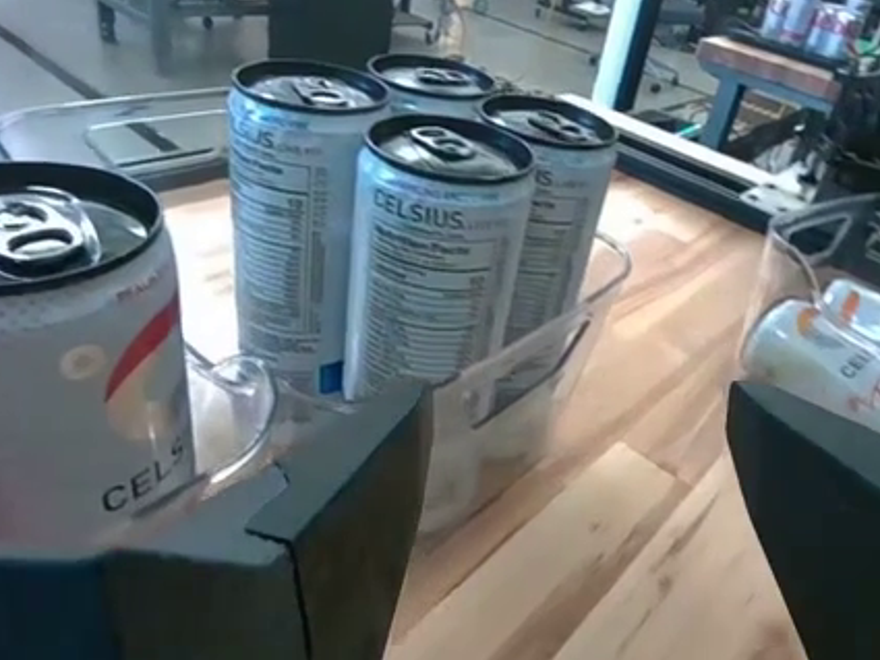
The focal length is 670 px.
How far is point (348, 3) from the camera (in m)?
3.320
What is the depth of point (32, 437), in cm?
12.7
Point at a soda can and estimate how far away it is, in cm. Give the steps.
Location: (437, 85)
Edges: (384, 82), (494, 89)
Size in the image = √((494 − 384)² + (89 − 82)²) = 110 px
Real size ≈ 4.6 cm
Depth = focal length × real size / size in the image = 670 × 4.6 / 110 = 28.0 cm
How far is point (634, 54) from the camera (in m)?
2.478
